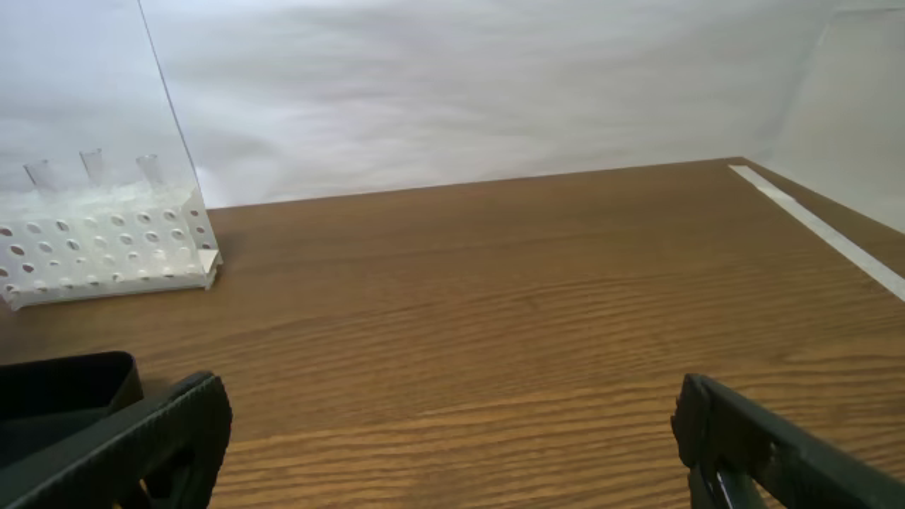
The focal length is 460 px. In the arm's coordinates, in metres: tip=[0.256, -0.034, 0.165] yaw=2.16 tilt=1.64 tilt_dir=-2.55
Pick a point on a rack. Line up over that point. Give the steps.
Rack: pixel (106, 245)
Going straight down, the gripper lands: below the picture
Gap right in the picture ~ -0.337 m
Gap up in the picture ~ 0.272 m
Picture right, in the arm's axes = (cos(yaw), sin(yaw)) = (cos(2.16), sin(2.16)) = (-0.556, 0.831)
Picture up, in the arm's axes = (-sin(yaw), cos(yaw)) = (-0.831, -0.556)
Move = gap right * picture right + gap up * picture up = -0.337 * (-0.556, 0.831) + 0.272 * (-0.831, -0.556) = (-0.039, -0.431) m
New position = tip + move = (0.256, -0.034) + (-0.039, -0.431) = (0.217, -0.465) m
Length of the move = sqrt((-0.039)**2 + (-0.431)**2) = 0.433 m
Lined up to begin with (within 0.02 m)? 0.433 >= 0.02, so no
